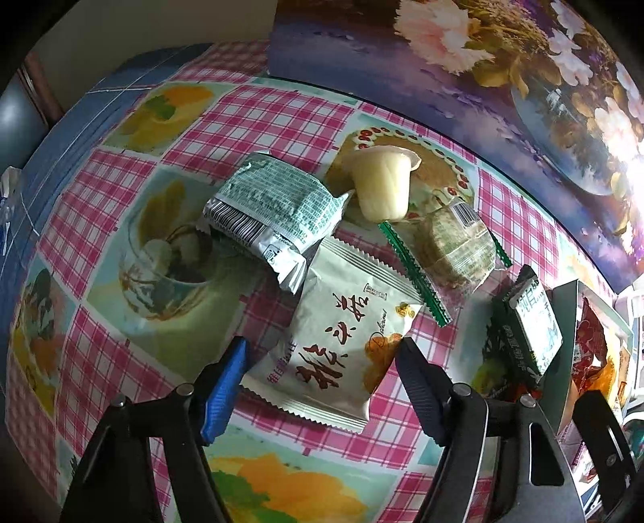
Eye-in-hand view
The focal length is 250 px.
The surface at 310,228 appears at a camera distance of 0.116 meters.
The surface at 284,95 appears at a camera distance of 0.181 meters.
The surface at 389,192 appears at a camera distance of 0.122 meters.
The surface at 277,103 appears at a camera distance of 0.176 meters.
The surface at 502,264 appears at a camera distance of 0.133 meters.
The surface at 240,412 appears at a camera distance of 0.111 meters.
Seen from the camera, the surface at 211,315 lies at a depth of 0.124 meters.
